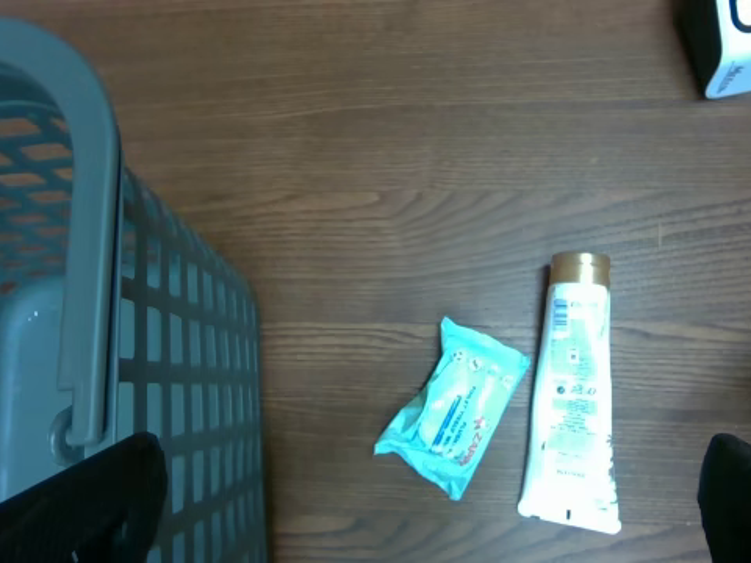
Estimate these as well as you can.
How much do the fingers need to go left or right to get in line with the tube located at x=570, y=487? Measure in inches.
4.4 in to the right
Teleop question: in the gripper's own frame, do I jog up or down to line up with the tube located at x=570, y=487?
Down
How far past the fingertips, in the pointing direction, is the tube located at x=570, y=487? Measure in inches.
8.1 in
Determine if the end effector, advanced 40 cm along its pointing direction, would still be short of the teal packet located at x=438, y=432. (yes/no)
No
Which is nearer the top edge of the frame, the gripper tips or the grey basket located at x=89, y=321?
The grey basket located at x=89, y=321
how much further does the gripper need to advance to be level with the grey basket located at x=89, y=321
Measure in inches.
3.0 in
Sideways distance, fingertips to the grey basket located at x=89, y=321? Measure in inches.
4.4 in to the left
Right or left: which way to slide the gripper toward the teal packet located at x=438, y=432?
Right
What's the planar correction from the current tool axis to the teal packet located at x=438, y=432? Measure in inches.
0.4 in to the right, then 8.2 in down
